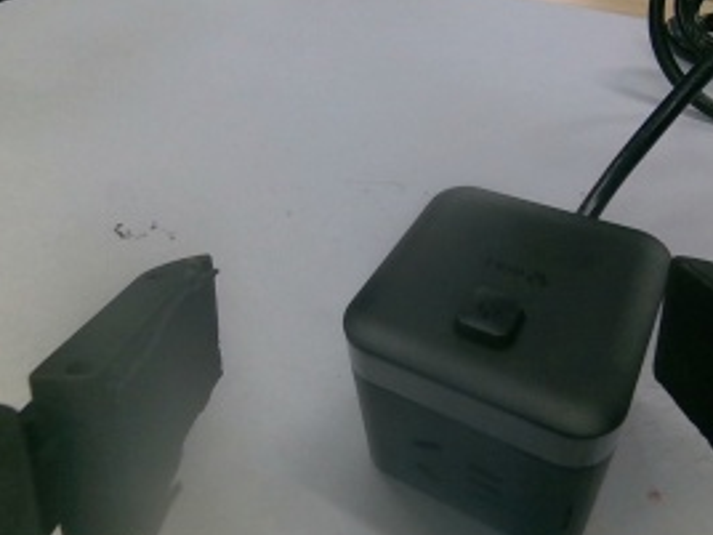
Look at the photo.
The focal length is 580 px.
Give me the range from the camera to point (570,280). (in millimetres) ~123 mm
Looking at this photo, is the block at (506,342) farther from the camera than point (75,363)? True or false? true
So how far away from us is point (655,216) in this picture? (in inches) ~8.5 in
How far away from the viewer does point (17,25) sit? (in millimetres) ~446 mm
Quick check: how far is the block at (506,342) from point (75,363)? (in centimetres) ~7.6 cm
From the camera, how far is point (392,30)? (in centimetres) ~36.4 cm
